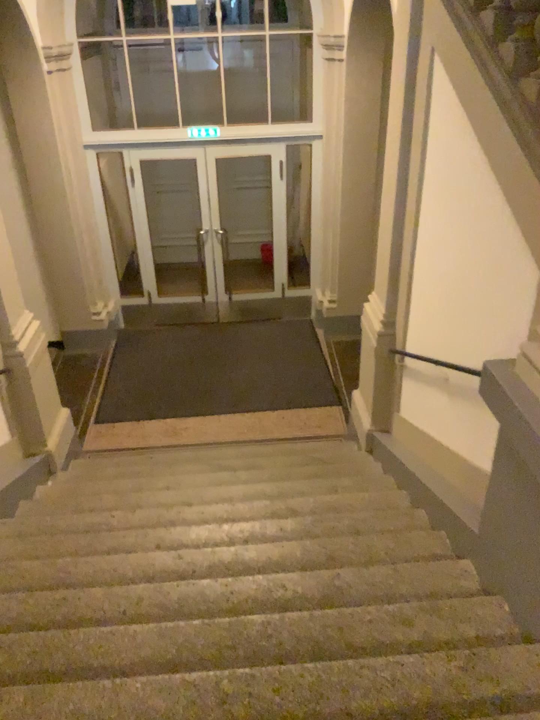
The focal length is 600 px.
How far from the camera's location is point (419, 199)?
3771mm

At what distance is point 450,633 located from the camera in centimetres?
231

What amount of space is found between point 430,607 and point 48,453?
334 cm

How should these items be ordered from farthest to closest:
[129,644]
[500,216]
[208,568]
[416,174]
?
[416,174], [208,568], [500,216], [129,644]

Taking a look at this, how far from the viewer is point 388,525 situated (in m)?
3.37

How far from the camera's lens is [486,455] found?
3.07 m

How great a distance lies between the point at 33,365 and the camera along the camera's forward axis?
4594mm

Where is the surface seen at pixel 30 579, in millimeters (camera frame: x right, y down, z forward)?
(-1173, 1120, 2963)

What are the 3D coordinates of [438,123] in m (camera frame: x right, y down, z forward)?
(0.94, -1.26, 3.32)

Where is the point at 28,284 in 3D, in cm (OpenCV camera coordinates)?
(-198, -56, 496)

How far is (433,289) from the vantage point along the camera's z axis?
12.0 ft

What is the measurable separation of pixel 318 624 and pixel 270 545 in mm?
833

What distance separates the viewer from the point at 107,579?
2906mm

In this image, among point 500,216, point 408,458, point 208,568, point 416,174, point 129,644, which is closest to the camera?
point 129,644

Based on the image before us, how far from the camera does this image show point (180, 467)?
15.8ft

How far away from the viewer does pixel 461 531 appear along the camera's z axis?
9.68 ft

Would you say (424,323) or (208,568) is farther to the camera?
(424,323)

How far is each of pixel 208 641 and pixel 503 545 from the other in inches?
48.9

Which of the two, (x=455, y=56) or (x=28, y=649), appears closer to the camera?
(x=28, y=649)

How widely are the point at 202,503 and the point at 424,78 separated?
9.70 ft

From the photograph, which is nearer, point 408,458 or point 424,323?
point 424,323

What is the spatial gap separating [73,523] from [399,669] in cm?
226

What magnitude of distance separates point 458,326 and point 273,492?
5.62 ft
